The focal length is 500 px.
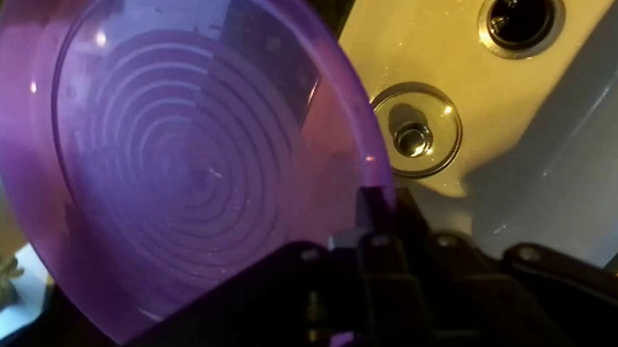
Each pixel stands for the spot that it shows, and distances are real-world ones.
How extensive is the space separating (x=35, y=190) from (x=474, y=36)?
0.649 m

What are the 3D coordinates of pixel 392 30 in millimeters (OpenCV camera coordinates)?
(125, -219, 758)

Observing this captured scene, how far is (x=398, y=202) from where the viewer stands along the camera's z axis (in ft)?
0.512

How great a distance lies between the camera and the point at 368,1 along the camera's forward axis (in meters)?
0.748

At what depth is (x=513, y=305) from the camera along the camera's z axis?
0.096 meters

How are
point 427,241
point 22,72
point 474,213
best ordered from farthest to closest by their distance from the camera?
point 474,213 → point 22,72 → point 427,241

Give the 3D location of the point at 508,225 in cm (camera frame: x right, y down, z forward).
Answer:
(32.0, 8.4, 81.4)

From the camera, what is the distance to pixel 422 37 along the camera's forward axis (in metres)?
0.752

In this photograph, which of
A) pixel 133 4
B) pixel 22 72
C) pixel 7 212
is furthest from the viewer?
pixel 7 212

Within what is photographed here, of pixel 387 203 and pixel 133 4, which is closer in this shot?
pixel 387 203

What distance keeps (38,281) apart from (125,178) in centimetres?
28.3

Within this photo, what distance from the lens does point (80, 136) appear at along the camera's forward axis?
9.69 inches

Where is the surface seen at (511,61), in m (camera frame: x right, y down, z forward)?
(0.295, -0.163, 0.735)

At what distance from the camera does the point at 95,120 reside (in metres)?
0.238

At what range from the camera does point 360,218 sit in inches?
6.10

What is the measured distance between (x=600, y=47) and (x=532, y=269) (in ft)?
2.303

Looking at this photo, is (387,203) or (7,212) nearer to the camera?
(387,203)

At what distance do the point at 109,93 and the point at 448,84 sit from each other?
0.630 meters

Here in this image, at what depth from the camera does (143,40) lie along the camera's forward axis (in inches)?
8.24

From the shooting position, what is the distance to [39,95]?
0.784 feet

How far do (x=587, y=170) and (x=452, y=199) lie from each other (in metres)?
0.202

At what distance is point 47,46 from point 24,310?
34.7 cm

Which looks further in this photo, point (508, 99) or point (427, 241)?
point (508, 99)
